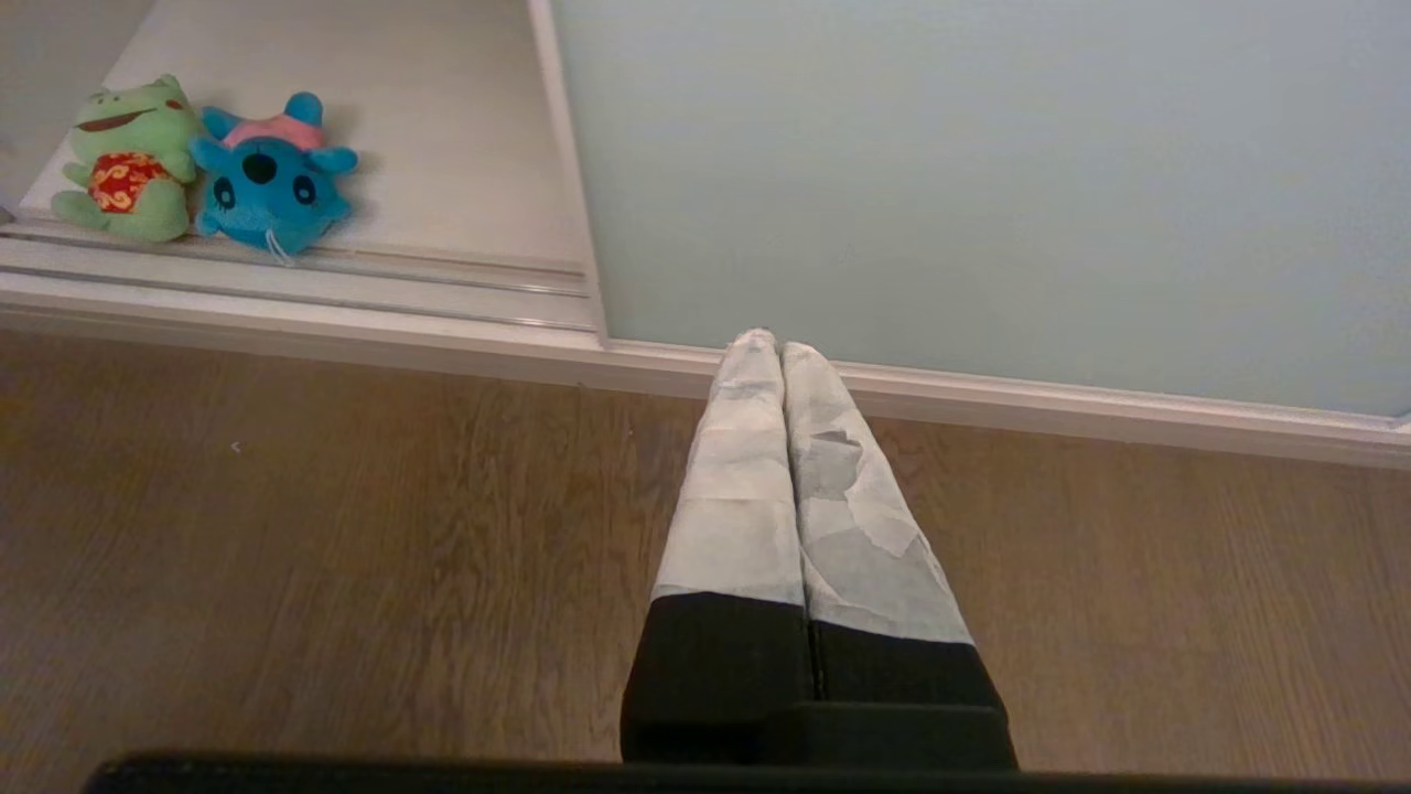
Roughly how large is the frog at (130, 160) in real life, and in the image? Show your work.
Actual span: about 16.4 cm
Opposite edges: (116, 234), (146, 83)
Span in pixels = sqrt((146 - 116)^2 + (234 - 83)^2) = 154 px
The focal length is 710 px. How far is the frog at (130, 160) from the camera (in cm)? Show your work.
Depth = focal length * actual span / span in pixels = 710 * 16.4 / 154 = 75.6 cm
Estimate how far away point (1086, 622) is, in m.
0.76
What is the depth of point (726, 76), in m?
0.43
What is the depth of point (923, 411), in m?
0.82
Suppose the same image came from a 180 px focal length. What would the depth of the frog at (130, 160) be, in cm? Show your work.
Depth = focal length * actual span / span in pixels = 180 * 16.4 / 154 = 19.2 cm
